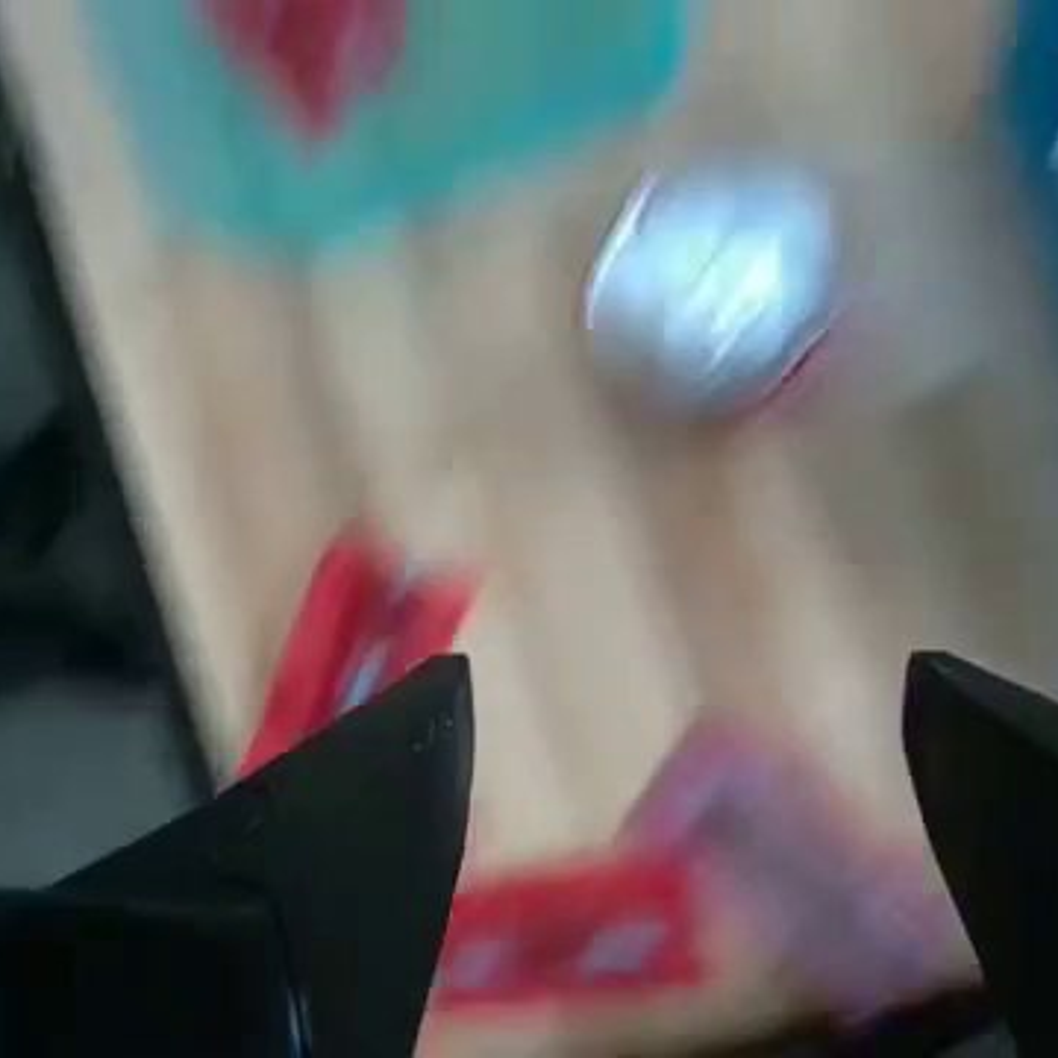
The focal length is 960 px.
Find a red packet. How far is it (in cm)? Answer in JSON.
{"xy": [571, 936], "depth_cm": 35.8}
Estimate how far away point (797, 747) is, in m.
0.34
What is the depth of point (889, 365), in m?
0.34
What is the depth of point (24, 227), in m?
0.38
